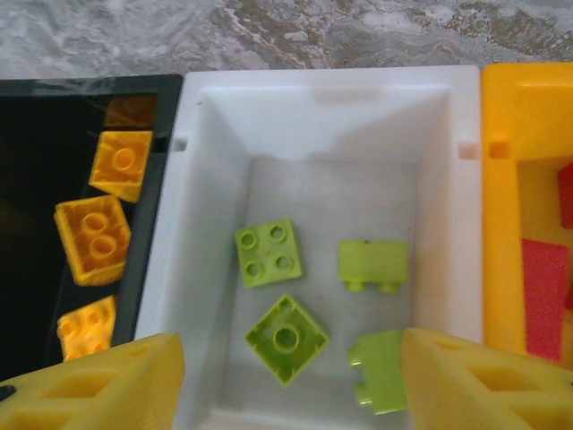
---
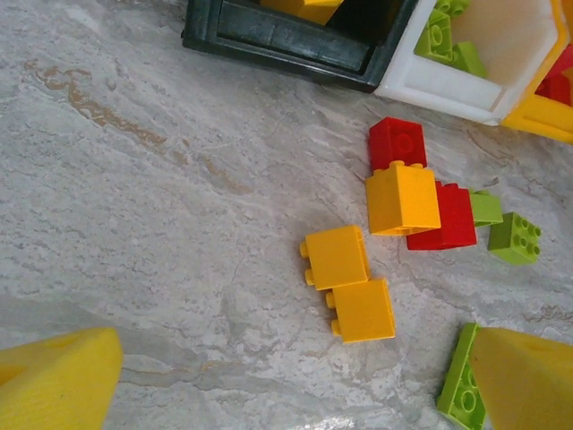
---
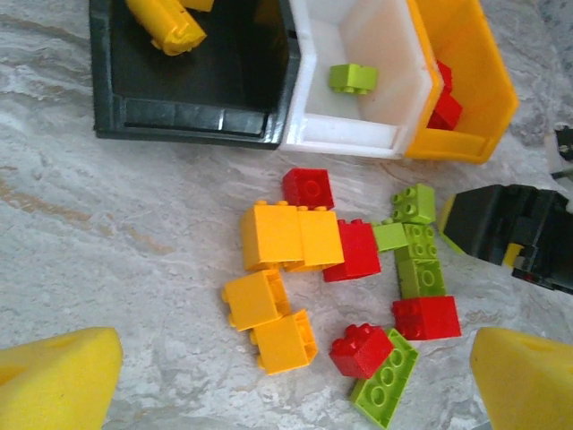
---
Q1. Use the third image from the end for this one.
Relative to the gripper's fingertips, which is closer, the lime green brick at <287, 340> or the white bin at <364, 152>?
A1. the lime green brick

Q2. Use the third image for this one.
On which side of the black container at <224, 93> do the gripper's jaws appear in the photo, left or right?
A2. right

